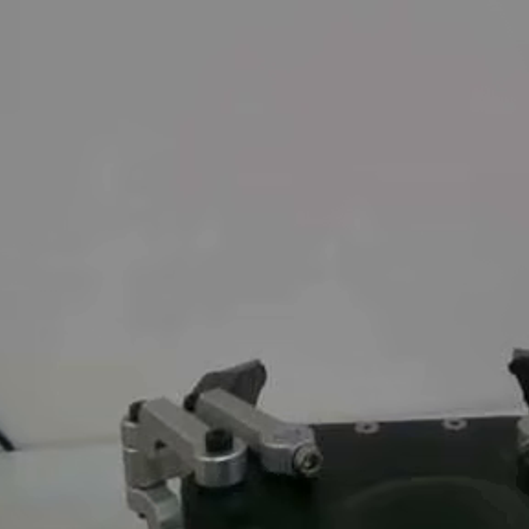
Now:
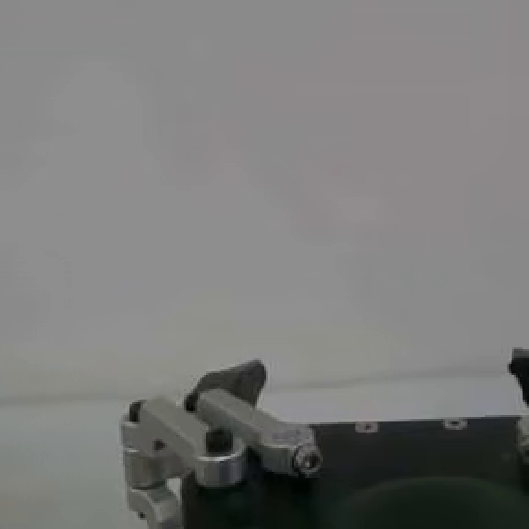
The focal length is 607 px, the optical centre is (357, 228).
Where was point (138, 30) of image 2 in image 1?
[176, 75]
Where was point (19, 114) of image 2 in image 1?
[60, 160]
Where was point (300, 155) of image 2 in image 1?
[335, 192]
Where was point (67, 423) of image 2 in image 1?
[108, 465]
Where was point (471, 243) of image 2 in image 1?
[508, 274]
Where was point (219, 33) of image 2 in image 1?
[254, 76]
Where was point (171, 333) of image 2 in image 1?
[210, 372]
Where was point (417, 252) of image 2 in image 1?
[455, 285]
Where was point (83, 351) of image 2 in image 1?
[122, 392]
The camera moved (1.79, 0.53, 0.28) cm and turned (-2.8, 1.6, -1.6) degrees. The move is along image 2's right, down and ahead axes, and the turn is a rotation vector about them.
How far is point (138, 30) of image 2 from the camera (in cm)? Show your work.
In image 1: (176, 75)
Lens distortion: small
With the camera's turn undone = (176, 75) rotated by (2.8, -1.6, 1.6) degrees = (160, 36)
Parallax in x = 160 − 138 = 22 px
Pixels from centre = 160 − 357 = -197 px
Depth = (focal length × move right − pixels from centre × move ahead) ÷ parallax = (607 × 1.79 − (-197) × 0.28) ÷ 22 = (1086.53 − (-55.16)) ÷ 22 = 1141.69 ÷ 22 = 51.9 cm
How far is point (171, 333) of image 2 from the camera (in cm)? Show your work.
In image 1: (210, 372)
Lens distortion: small
With the camera's turn undone = (210, 372) rotated by (2.8, -1.6, 1.6) degrees = (190, 338)
Parallax in x = 190 − 171 = 19 px
Pixels from centre = 190 − 357 = -167 px
Depth = (focal length × move right − pixels from centre × move ahead) ÷ parallax = (607 × 1.79 − (-167) × 0.28) ÷ 19 = (1086.53 − (-46.76)) ÷ 19 = 1133.29 ÷ 19 = 59.6 cm
